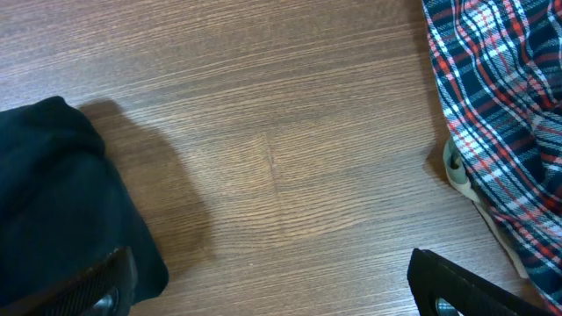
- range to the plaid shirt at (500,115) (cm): 23.8
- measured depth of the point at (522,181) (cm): 22.4
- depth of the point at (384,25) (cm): 25.5
